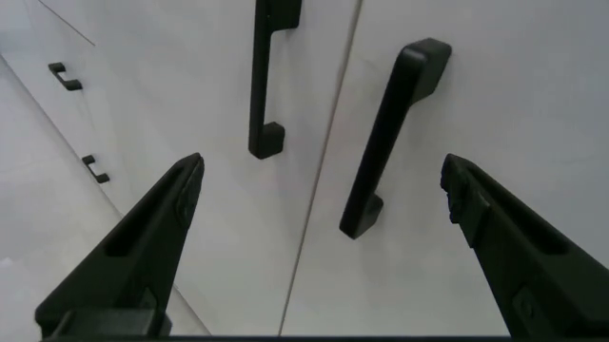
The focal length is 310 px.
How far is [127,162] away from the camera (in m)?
0.509

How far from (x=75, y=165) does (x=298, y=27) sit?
109.9 centimetres

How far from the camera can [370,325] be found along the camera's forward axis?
204 millimetres

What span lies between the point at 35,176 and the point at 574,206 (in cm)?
121.6

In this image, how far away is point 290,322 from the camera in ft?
0.945

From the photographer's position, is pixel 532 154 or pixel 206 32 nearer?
pixel 532 154

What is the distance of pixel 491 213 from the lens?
0.088 metres

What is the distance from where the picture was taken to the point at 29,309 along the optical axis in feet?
2.141

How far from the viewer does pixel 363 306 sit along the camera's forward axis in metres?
0.203

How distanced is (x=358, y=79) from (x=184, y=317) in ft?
2.270

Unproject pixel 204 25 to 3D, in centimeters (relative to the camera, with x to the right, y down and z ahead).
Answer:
(-6.8, -10.3, 21.8)

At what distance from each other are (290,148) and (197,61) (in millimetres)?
111

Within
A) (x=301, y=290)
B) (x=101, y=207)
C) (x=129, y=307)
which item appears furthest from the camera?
(x=101, y=207)

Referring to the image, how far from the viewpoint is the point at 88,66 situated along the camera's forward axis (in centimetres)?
47.6

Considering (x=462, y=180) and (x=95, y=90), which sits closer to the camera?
(x=462, y=180)

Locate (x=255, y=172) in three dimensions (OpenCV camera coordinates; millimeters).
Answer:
(-35, 1, 239)

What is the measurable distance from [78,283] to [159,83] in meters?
0.282

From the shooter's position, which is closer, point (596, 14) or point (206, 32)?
point (596, 14)

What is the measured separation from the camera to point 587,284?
6.5 cm

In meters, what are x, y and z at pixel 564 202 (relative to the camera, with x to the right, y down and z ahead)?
(0.089, 0.011, 0.104)

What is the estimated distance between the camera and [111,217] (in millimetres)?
855

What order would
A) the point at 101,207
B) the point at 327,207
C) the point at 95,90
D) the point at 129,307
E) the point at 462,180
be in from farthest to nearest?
1. the point at 101,207
2. the point at 95,90
3. the point at 327,207
4. the point at 462,180
5. the point at 129,307
